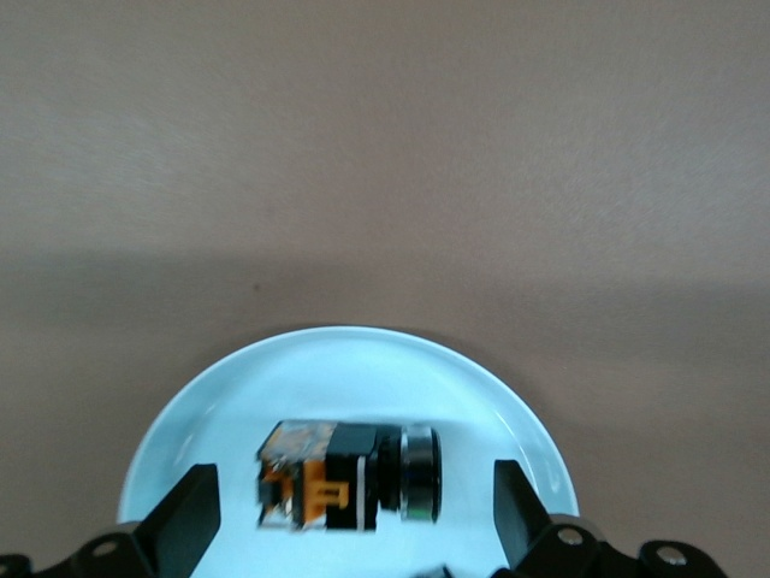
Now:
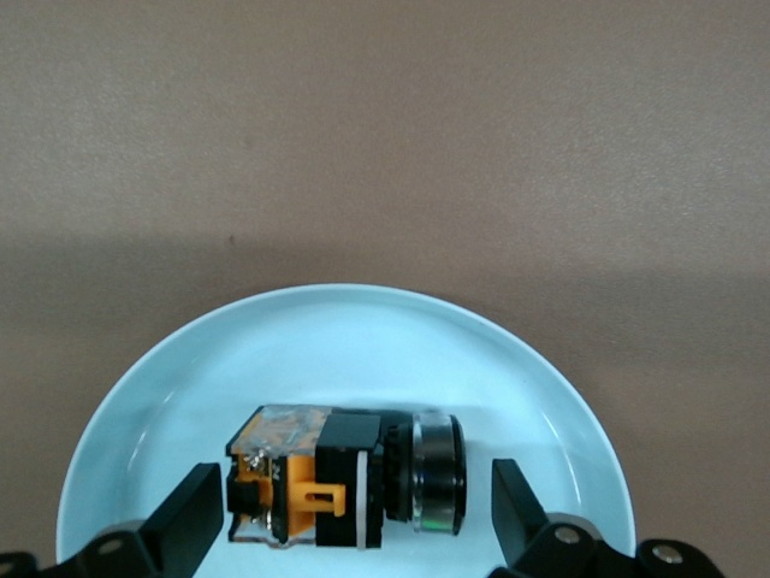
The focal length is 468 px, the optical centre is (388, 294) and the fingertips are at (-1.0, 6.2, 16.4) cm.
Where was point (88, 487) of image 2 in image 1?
[146, 479]
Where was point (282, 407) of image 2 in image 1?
[297, 422]
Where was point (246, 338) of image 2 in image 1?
[269, 367]
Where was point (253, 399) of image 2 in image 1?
[275, 415]
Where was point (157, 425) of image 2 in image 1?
[198, 434]
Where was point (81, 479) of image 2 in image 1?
[141, 473]
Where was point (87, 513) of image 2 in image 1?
[144, 499]
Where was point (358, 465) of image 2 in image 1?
[358, 468]
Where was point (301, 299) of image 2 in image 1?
[313, 337]
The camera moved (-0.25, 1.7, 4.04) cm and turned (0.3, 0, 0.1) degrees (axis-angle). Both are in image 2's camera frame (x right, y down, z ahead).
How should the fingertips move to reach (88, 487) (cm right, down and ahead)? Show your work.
Match in image 1: (146, 479)
Lens distortion: small
With the camera's turn undone = (146, 479) rotated by (-0.3, 0, -0.1) degrees = (146, 482)
Shift in x = 146 - 88 = 58 px
Pixels from centre = 146 - 388 = -242 px
Depth = (focal length · move right - pixels from centre · move ahead) / shift = (468 · (-0.25) - (-242) · 4.04) / 58 = (-117 - (-977.68)) / 58 = 860.68 / 58 = 14.8 cm
Right of the camera = (x - centre x) · depth / focal length = (88 - 388) · 14.8 / 468 = -9.5 cm
Down from the camera = (y - centre y) · depth / focal length = (487 - 294) · 14.8 / 468 = 6.1 cm
Offset = (right, down, depth) - fingertips = (-9.5, 6.1, 14.8) - (-1.0, 6.2, 16.4) = (-8.5, -0.1, -1.6) cm
Between the fingers? no
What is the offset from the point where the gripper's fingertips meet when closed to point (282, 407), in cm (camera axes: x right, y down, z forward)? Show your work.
Match in image 1: (297, 422)
Lens distortion: small
With the camera's turn undone = (297, 422) rotated by (-0.3, 0, -0.1) degrees = (297, 425)
Shift in y = 425 - 407 = 18 px
Pixels from centre = 425 - 294 = 131 px
Depth = (focal length · move down - pixels from centre · move ahead) / shift = (468 · 1.7 - 131 · 4.04) / 18 = (795.6 - 529.24) / 18 = 266.36 / 18 = 14.8 cm
Right of the camera = (x - centre x) · depth / focal length = (282 - 388) · 14.8 / 468 = -3.4 cm
Down from the camera = (y - centre y) · depth / focal length = (407 - 294) · 14.8 / 468 = 3.6 cm
Offset = (right, down, depth) - fingertips = (-3.4, 3.6, 14.8) - (-1.0, 6.2, 16.4) = (-2.4, -2.6, -1.6) cm
Between the fingers? no
